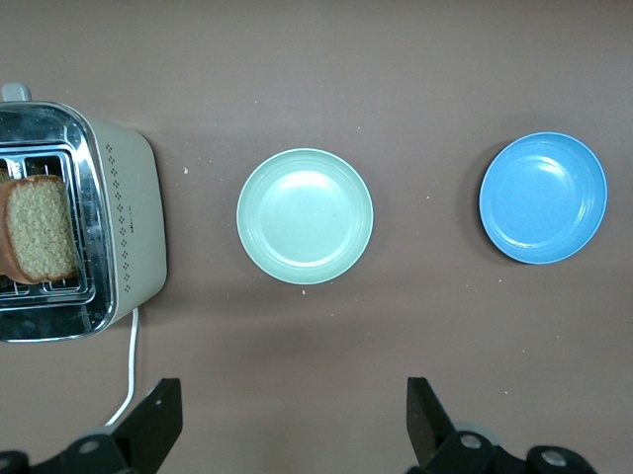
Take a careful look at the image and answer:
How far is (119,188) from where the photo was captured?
1.407ft

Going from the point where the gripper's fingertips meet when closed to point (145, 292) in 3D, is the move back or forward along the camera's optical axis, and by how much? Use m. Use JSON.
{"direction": "forward", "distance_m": 0.335}

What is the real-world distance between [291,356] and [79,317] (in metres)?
0.31

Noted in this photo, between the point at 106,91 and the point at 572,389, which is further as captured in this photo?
the point at 572,389

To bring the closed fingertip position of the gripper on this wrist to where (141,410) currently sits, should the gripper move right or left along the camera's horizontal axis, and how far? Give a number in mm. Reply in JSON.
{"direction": "left", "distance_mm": 48}

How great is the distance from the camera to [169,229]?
1.886ft

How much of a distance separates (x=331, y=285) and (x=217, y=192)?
0.740 feet

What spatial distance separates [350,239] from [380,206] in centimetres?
6.8

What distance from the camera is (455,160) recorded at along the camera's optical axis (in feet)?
1.91

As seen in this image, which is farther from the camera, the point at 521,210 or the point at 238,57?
the point at 521,210

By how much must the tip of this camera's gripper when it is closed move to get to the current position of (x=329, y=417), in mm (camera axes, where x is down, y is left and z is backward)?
(227, -26, -461)

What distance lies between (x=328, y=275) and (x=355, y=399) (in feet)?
0.71

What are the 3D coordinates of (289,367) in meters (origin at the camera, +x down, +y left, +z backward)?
(0.203, 0.049, -0.611)

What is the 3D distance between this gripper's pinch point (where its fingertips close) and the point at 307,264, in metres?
0.42

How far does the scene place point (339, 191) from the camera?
57.1cm

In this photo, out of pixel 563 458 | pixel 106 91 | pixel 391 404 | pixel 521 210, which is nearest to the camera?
pixel 563 458

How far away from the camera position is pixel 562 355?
630 mm

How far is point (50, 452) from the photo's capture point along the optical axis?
0.61 m

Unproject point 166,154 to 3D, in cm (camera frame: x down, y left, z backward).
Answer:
(-12.7, 22.6, -56.1)

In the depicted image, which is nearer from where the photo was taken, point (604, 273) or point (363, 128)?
point (363, 128)

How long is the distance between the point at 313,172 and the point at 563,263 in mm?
425

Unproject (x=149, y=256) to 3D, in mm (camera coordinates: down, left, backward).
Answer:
(20, 224, -503)

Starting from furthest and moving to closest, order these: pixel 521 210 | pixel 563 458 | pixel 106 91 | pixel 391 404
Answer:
pixel 391 404 → pixel 521 210 → pixel 106 91 → pixel 563 458

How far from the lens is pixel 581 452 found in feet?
2.14

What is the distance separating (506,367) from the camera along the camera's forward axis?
0.63 metres

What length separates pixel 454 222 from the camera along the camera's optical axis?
593 millimetres

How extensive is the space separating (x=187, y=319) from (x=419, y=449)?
525mm
